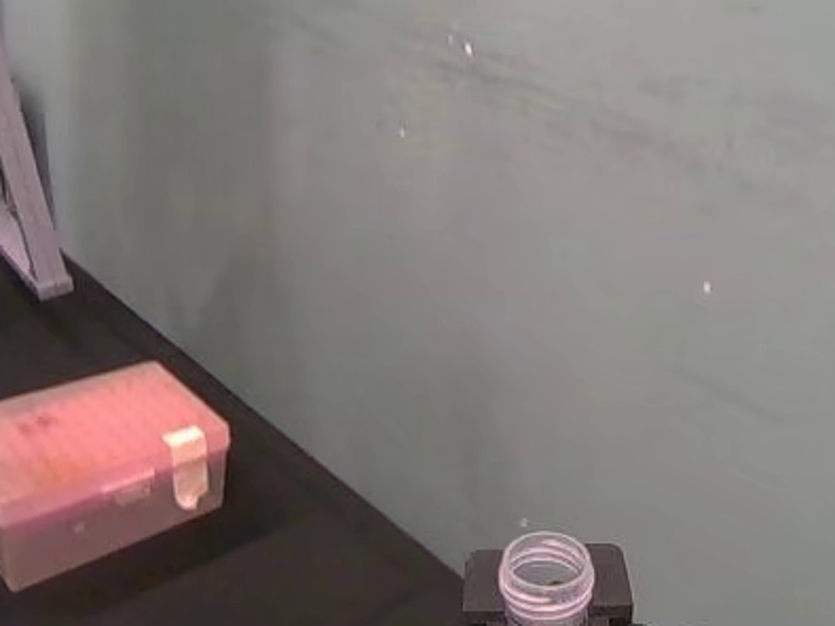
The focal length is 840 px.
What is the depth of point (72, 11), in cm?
132.8
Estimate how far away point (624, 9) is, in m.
0.700
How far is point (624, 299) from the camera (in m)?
0.763
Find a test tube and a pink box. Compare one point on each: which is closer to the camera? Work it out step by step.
Test tube: at (544, 565), depth ≈ 15.2 cm
Pink box: at (66, 472), depth ≈ 39.5 cm
Depths: 15.2 < 39.5
Answer: test tube
